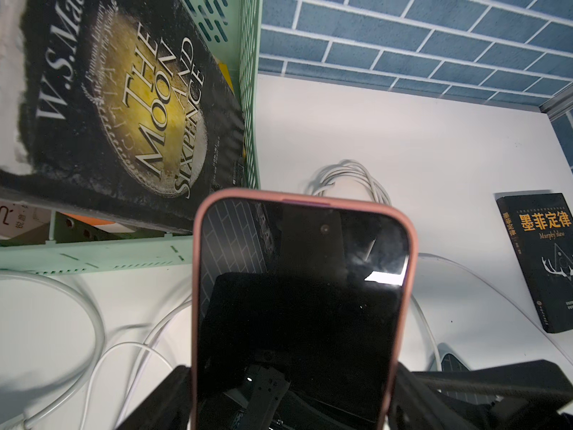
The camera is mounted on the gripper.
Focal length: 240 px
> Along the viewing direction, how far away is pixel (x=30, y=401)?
approximately 21.2 cm
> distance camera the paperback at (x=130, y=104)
approximately 13.9 cm
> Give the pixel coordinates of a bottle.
This photo doesn't show any bottle.
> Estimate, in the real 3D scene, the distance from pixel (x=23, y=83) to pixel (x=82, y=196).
approximately 4.4 cm
